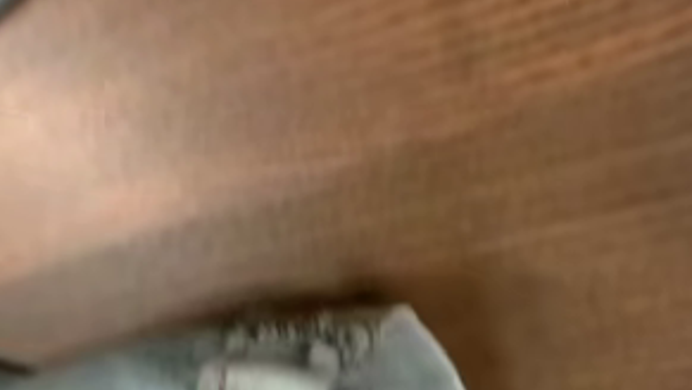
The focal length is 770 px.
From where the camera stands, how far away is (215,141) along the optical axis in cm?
18.8

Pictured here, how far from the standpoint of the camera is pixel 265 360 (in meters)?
0.172

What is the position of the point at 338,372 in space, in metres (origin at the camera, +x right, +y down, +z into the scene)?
(-0.002, 0.039, 0.171)

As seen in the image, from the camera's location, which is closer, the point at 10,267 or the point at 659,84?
the point at 659,84

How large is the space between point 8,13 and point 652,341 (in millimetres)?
174

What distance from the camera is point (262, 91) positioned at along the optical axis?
182 millimetres

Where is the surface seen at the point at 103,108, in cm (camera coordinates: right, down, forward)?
(-6.2, -2.2, 19.4)

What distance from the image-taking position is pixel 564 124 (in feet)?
0.546

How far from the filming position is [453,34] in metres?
0.168

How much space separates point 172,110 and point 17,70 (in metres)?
0.047

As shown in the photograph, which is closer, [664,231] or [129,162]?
[664,231]

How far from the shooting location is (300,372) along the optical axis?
0.546 feet

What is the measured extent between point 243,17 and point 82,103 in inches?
1.98

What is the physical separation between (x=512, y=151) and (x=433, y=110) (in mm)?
19

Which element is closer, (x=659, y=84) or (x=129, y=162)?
(x=659, y=84)

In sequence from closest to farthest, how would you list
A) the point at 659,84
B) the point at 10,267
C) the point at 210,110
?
the point at 659,84 < the point at 210,110 < the point at 10,267

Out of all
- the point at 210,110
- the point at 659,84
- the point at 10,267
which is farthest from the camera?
the point at 10,267

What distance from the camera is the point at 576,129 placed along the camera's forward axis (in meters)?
0.166

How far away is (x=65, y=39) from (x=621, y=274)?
14.3cm

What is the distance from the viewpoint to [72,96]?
19.6 centimetres

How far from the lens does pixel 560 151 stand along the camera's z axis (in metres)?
0.168

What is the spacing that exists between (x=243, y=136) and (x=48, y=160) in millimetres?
58

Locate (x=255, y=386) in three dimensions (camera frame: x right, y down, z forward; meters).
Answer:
(-0.020, 0.042, 0.168)
